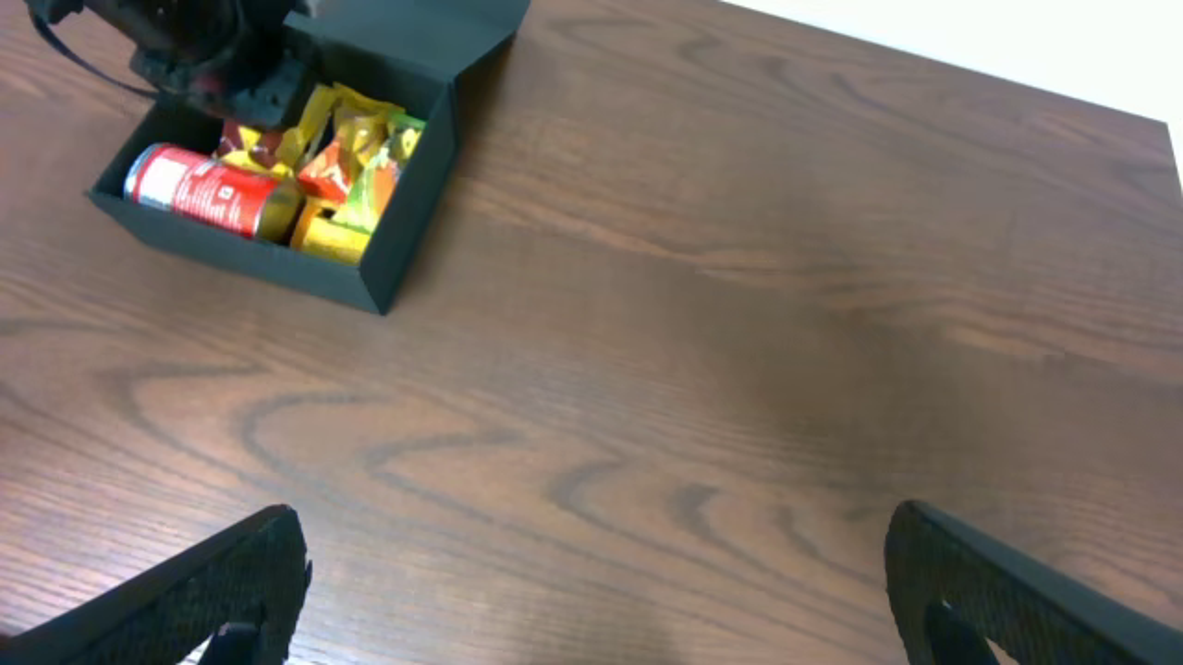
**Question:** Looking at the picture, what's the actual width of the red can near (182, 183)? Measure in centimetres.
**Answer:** 4.3 centimetres

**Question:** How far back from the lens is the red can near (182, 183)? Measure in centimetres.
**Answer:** 42.5 centimetres

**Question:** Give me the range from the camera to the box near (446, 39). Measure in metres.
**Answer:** 0.597 metres

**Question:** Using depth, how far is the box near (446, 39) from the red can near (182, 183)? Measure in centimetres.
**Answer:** 29.4 centimetres

